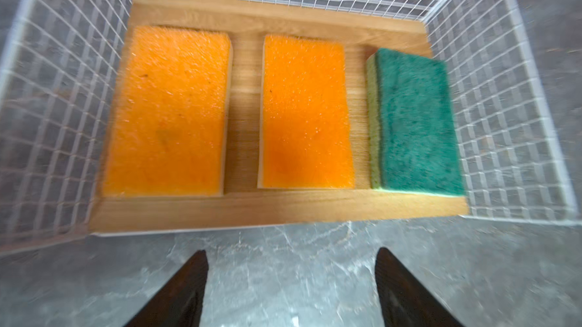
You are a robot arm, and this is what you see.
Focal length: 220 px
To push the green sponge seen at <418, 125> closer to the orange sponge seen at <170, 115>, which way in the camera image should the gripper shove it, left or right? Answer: left
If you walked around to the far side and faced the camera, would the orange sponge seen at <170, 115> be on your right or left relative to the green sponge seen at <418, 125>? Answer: right
